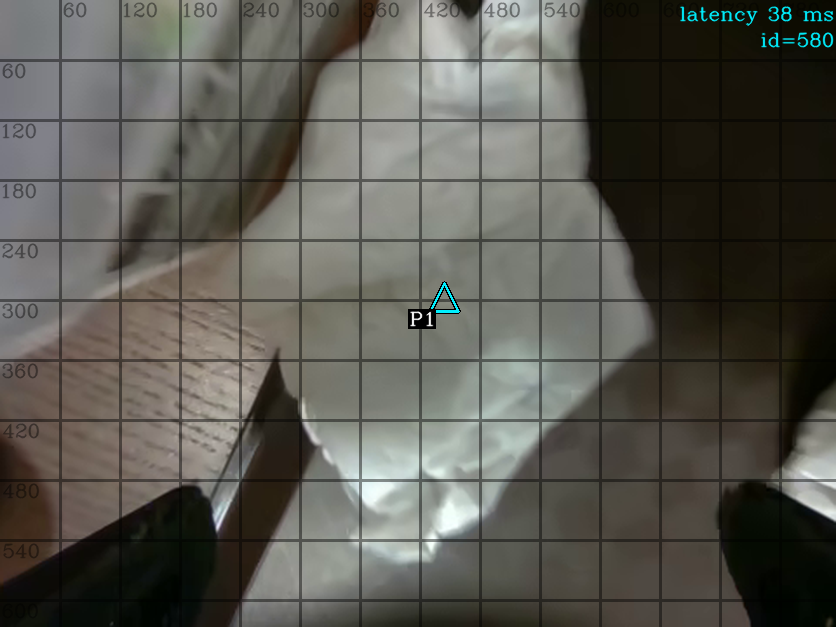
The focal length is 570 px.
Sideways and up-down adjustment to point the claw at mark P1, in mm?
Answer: left by 2, then up by 32
